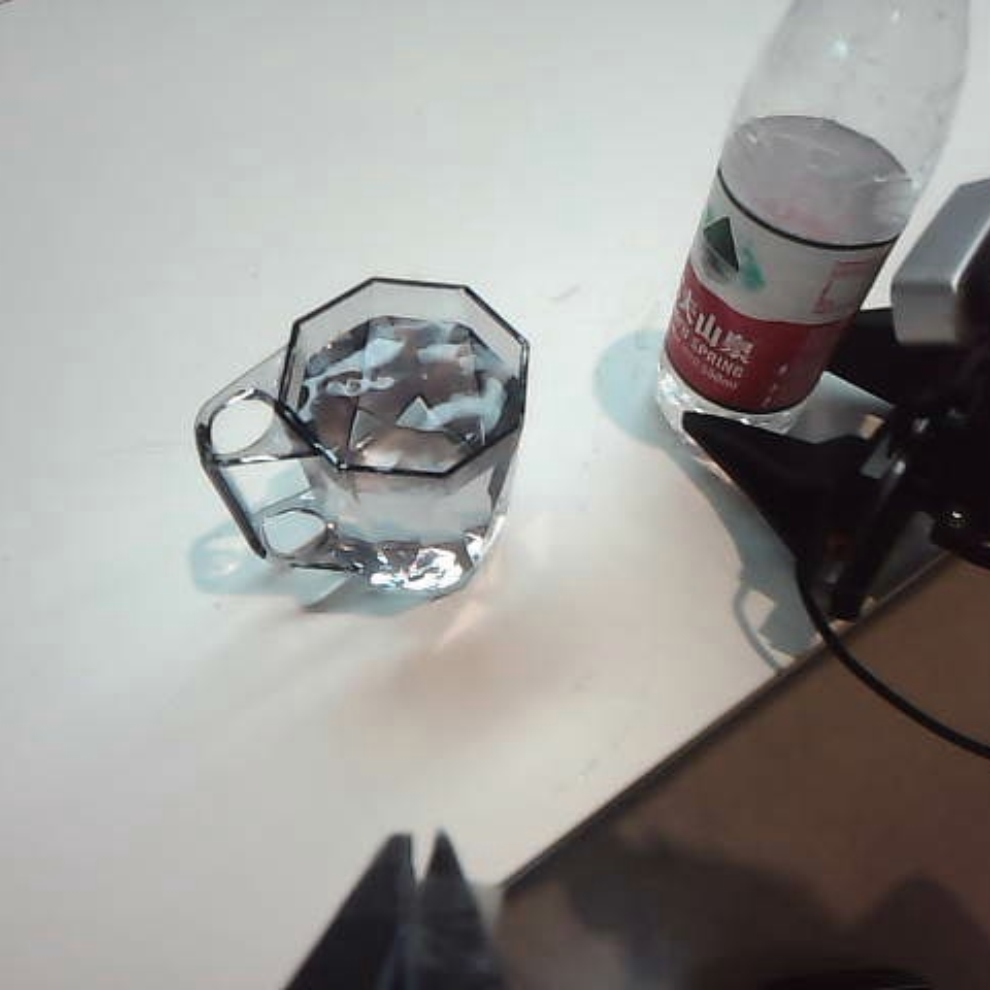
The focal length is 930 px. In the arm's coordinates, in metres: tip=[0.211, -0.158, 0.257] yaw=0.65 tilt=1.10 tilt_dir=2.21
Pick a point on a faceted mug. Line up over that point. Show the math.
Faceted mug: at (401, 436)
Going straight down, the gripper lands: below the image
Error right in the image ≈ -0.026 m
Error up in the image ≈ 0.167 m
Image right, in the arm's axes = (cos(yaw), sin(yaw)) = (cos(0.65), sin(0.65)) = (0.796, 0.605)
Image up, in the arm's axes = (-sin(yaw), cos(yaw)) = (-0.605, 0.796)
Move = error right × image right + error up × image up = -0.026 × (0.796, 0.605) + 0.167 × (-0.605, 0.796) = (-0.122, 0.117) m
New position = tip + move = (0.211, -0.158) + (-0.122, 0.117) = (0.089, -0.041) m
Distance to move = √((-0.122)² + 0.117²) = 0.169 m
Lined up before moving (within 0.02 m)? 0.169 ≥ 0.02, so no
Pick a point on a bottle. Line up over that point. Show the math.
Bottle: at (803, 227)
Going straight down, the gripper lands: below the image
Error right in the image ≈ 0.101 m
Error up in the image ≈ 0.221 m
Image right, in the arm's axes = (cos(yaw), sin(yaw)) = (cos(0.65), sin(0.65)) = (0.796, 0.605)
Image up, in the arm's axes = (-sin(yaw), cos(yaw)) = (-0.605, 0.796)
Move = error right × image right + error up × image up = 0.101 × (0.796, 0.605) + 0.221 × (-0.605, 0.796) = (-0.053, 0.237) m
New position = tip + move = (0.211, -0.158) + (-0.053, 0.237) = (0.158, 0.079) m
Distance to move = √((-0.053)² + 0.237²) = 0.243 m
Lined up before moving (within 0.02 m)? 0.243 ≥ 0.02, so no
